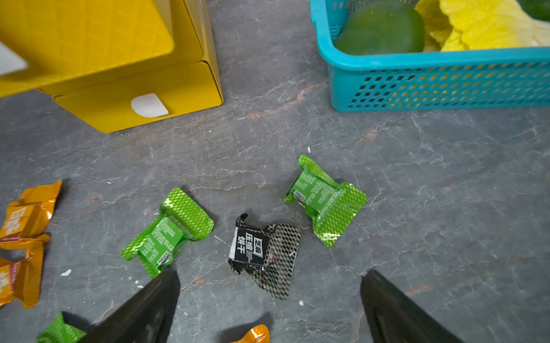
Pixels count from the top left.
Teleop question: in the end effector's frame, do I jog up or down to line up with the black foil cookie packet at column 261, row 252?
down
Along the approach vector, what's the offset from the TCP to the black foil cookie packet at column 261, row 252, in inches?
3.2
